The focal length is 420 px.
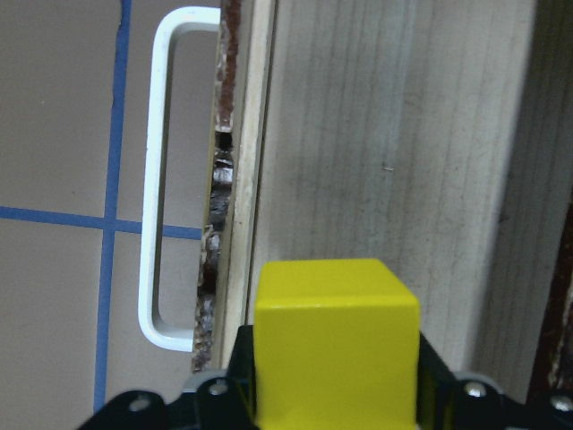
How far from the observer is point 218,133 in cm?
17.1

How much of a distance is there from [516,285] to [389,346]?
169mm

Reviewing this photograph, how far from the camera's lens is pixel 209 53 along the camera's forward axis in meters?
0.342

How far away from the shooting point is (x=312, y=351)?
4.73 inches

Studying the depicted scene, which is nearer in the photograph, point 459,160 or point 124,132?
point 459,160

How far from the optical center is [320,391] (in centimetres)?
12.2

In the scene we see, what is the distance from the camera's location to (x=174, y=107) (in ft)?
1.135

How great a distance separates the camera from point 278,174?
0.237 metres

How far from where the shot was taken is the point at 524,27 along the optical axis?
230 millimetres

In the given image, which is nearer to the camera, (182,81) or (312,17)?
(312,17)

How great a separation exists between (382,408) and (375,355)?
1.7cm

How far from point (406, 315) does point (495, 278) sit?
15.8 cm

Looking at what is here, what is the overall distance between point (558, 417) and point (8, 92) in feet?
1.322

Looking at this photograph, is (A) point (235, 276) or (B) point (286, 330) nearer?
(B) point (286, 330)

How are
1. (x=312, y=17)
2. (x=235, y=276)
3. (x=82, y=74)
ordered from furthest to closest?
(x=82, y=74), (x=312, y=17), (x=235, y=276)

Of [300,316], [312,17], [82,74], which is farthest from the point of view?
[82,74]

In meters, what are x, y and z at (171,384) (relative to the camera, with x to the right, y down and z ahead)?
(-0.107, 0.152, 0.376)

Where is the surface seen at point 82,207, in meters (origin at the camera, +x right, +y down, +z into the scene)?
(-0.174, -0.008, 0.351)

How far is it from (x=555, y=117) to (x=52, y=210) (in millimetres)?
374

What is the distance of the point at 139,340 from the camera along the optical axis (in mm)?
369

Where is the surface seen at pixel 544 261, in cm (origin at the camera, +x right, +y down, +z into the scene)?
(15.4, 2.7, 25.0)

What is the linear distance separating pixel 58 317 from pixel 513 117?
1.250 ft

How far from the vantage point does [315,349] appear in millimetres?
120
